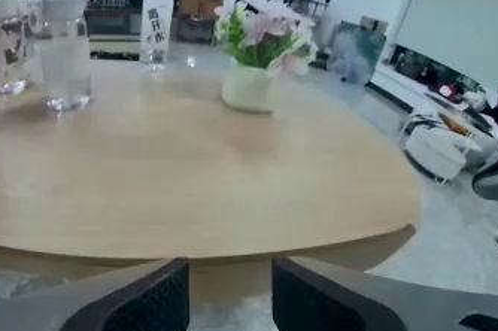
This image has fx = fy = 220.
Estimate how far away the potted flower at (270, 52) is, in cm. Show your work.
Actual span: about 13.9 cm
Edge pixels: (231, 55), (315, 49)
Apparent span = sqrt((315 - 231)^2 + (55 - 49)^2) = 84 px
Distance = focal length * actual span / apparent span = 220 * 13.9 / 84 = 36.4 cm
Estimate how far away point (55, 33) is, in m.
0.23
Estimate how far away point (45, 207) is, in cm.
16.8
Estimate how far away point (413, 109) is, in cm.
235.0
